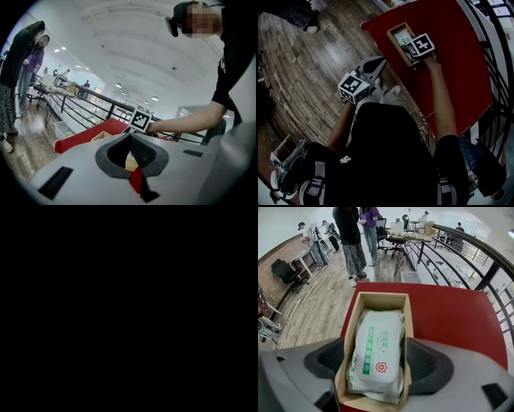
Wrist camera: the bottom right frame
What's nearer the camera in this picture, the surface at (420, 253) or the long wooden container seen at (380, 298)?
the long wooden container seen at (380, 298)
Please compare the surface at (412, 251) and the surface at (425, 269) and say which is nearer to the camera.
the surface at (425, 269)
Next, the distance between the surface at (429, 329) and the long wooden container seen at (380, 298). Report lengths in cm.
17.5 cm
